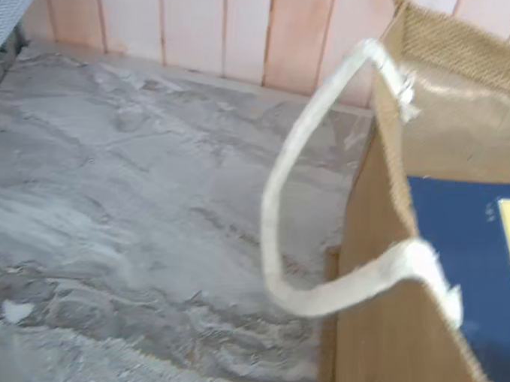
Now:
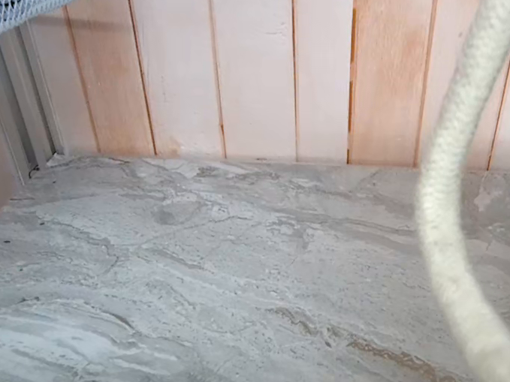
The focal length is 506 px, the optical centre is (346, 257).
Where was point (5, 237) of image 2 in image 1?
[1, 127]
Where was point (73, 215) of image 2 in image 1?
[49, 114]
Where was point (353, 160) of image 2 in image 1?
[267, 84]
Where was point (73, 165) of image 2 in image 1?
[41, 62]
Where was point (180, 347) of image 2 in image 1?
[136, 226]
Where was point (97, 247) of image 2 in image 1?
[72, 144]
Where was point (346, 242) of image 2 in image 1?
[249, 163]
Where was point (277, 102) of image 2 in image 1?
[209, 31]
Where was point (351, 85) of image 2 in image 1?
[268, 29]
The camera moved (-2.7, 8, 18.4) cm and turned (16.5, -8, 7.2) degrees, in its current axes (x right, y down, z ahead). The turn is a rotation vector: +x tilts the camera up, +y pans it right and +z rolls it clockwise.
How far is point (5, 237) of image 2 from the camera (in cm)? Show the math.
Same point in image 1: (1, 127)
Lens distortion: small, but non-square pixels can throw off triangulation
Estimated depth ≈ 34.7 cm
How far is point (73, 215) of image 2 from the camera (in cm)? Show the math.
Same point in image 1: (49, 114)
Lens distortion: small, but non-square pixels can throw off triangulation
Estimated depth ≈ 37.2 cm
